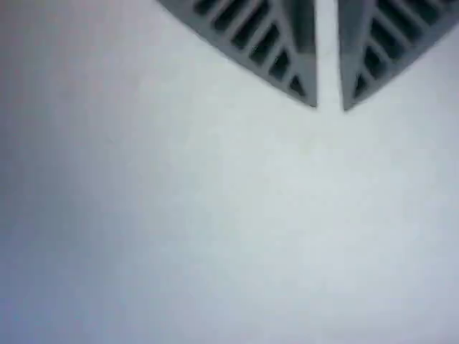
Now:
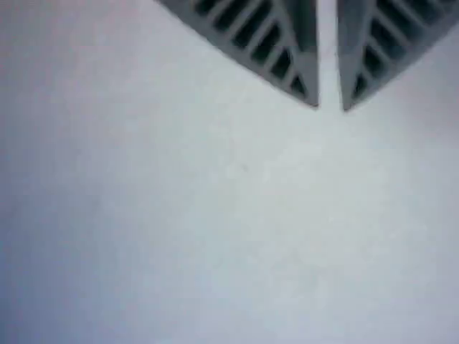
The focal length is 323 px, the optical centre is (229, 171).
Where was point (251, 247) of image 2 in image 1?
[250, 299]
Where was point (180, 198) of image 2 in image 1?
[191, 257]
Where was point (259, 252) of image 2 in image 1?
[258, 304]
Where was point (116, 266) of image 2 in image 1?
[137, 316]
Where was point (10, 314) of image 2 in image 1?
out of view
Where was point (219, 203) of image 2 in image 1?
[224, 261]
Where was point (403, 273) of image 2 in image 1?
[379, 322]
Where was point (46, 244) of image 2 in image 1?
[78, 297]
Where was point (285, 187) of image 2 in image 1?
[278, 247]
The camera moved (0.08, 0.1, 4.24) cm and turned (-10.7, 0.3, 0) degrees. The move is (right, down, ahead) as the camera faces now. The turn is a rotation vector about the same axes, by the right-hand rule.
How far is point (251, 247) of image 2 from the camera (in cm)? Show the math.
In image 1: (250, 299)
Lens distortion: small
Corrected for the turn = (250, 299) rotated by (10.7, -0.3, 0) degrees = (247, 233)
Shift in y = 233 - 247 = -14 px
Pixels from centre = 233 - 171 = 62 px
Depth = (focal length * move down - pixels from centre * move ahead) / shift = (323 * 0.1 - 62 * 4.24) / (-14) = (32.3 - 262.88) / (-14) = -230.58 / (-14) = 16.5 cm
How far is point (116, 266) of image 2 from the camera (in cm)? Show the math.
In image 1: (137, 316)
Lens distortion: small
Corrected for the turn = (137, 316) rotated by (10.7, -0.3, 0) degrees = (141, 249)
Shift in x = 141 - 116 = 25 px
Pixels from centre = 141 - 229 = -88 px
Depth = (focal length * move right - pixels from centre * move ahead) / shift = (323 * 0.08 - (-88) * 4.24) / 25 = (25.84 - (-373.12)) / 25 = 398.96 / 25 = 16.0 cm
